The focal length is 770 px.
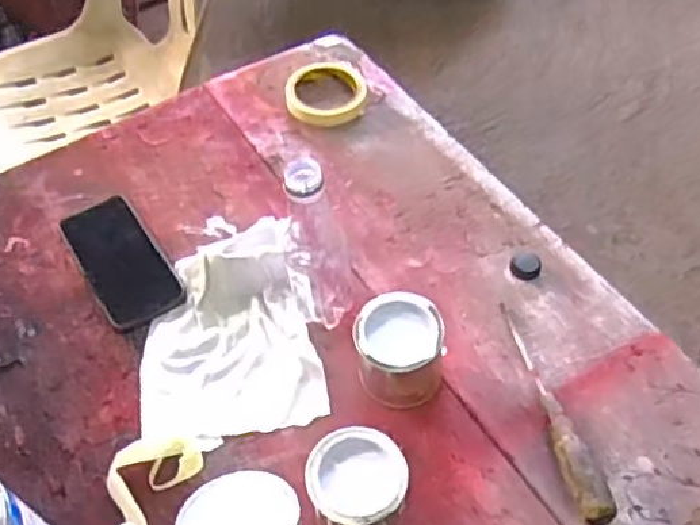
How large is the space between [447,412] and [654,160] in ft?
4.495

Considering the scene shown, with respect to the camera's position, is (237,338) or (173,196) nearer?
(237,338)

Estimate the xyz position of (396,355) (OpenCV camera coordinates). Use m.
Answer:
(0.038, 0.077, 0.636)

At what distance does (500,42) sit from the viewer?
210.2 cm

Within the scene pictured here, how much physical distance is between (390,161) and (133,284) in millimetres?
311

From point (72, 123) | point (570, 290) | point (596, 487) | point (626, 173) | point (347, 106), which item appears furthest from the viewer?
point (626, 173)

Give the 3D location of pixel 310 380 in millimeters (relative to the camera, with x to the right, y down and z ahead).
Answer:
(-36, 108, 694)

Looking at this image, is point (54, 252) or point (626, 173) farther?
point (626, 173)

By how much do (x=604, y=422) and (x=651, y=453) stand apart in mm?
44

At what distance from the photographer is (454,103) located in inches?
77.20

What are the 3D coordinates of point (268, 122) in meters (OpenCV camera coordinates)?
(-0.095, -0.164, 0.897)

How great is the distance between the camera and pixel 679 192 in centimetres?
176.2

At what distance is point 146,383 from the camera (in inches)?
27.11

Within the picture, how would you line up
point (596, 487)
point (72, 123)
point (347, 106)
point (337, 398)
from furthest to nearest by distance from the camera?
1. point (72, 123)
2. point (347, 106)
3. point (337, 398)
4. point (596, 487)

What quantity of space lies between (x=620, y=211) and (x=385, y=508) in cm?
135.8

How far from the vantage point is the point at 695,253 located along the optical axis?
167.8cm

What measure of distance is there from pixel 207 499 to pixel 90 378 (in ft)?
0.815

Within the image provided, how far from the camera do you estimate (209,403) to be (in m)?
0.676

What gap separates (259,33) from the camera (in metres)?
2.036

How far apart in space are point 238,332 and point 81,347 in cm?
14.9

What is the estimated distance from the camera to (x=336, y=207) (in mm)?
811

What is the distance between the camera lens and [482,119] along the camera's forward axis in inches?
75.88

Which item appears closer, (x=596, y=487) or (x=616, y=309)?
(x=596, y=487)
